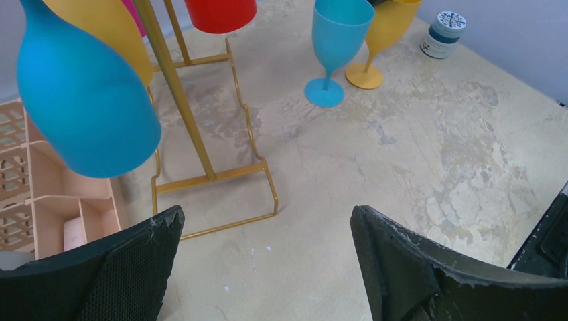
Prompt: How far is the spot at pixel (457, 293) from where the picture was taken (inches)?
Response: 2.6in

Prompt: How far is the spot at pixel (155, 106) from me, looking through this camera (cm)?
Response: 49.3cm

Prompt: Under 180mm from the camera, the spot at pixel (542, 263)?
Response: No

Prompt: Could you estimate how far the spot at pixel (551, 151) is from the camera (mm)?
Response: 505mm

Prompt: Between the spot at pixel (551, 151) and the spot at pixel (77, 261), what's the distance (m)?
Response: 0.678m

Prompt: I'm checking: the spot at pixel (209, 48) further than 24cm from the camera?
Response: Yes

